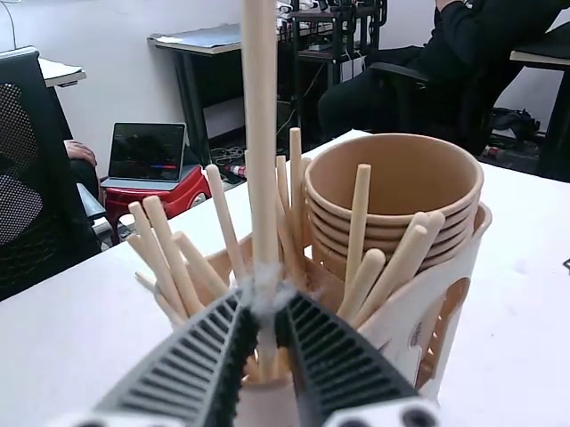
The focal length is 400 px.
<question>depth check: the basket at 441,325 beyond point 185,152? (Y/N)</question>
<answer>N</answer>
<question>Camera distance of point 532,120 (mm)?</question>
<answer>2503 millimetres or so.</answer>
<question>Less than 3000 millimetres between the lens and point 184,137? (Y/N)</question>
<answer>Y</answer>
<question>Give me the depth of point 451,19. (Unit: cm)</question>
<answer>That's 148.1 centimetres.</answer>
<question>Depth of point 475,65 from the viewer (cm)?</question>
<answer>I'd estimate 144.8 centimetres.</answer>
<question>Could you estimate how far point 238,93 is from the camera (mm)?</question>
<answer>That's 2588 millimetres.</answer>
